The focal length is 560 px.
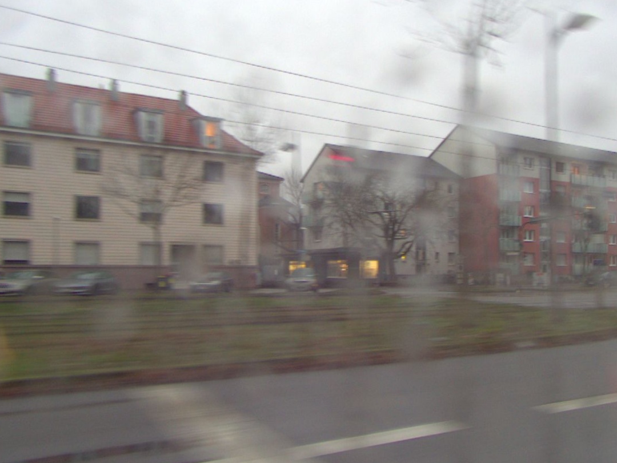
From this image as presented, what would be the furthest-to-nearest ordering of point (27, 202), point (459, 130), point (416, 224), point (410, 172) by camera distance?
point (410, 172)
point (416, 224)
point (27, 202)
point (459, 130)

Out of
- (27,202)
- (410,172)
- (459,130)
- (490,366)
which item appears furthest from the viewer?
(410,172)

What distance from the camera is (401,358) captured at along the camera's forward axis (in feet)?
27.4

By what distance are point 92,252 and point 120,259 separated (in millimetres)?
1870

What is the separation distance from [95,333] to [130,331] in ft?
1.88

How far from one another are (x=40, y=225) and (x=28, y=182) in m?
2.70

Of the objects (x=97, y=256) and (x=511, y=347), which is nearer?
(x=511, y=347)

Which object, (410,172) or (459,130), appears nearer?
(459,130)

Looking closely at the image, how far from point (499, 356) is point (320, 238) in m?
53.8

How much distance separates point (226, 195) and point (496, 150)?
34760 millimetres

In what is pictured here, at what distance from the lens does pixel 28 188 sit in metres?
36.0

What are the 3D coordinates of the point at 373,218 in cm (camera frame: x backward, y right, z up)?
(-6001, 695, 126)

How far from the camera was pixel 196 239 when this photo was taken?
41287 millimetres

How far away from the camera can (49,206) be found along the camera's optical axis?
120ft

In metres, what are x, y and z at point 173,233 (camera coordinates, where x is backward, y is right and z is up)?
(-40.49, -9.68, -0.16)

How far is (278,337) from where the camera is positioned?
8.79 meters

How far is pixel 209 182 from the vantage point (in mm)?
42000

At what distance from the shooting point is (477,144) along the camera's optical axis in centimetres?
6318

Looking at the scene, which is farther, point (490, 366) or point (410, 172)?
point (410, 172)

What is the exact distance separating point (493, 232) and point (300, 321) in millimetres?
53459

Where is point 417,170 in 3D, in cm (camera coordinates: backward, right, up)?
(-6322, 1217, 647)

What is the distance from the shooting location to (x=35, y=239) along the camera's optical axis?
118ft

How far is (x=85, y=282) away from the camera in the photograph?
2693cm
